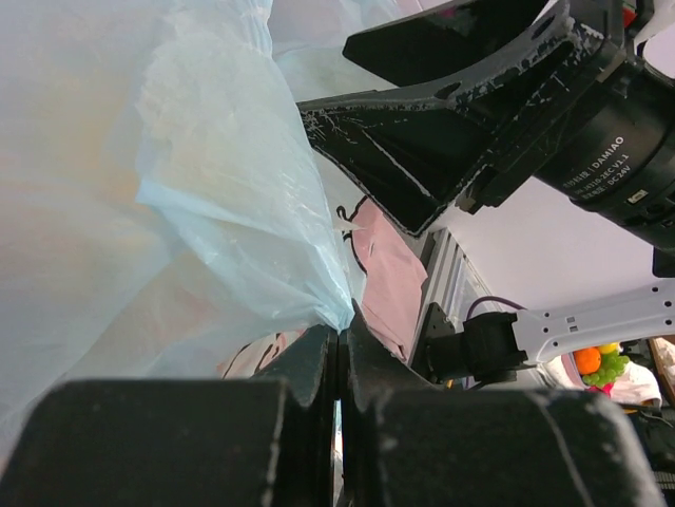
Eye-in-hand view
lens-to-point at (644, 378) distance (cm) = 211
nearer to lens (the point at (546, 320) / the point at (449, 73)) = point at (449, 73)
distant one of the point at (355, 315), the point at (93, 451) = point at (355, 315)
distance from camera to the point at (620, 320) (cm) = 45
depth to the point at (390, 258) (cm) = 57
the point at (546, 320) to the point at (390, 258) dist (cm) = 21
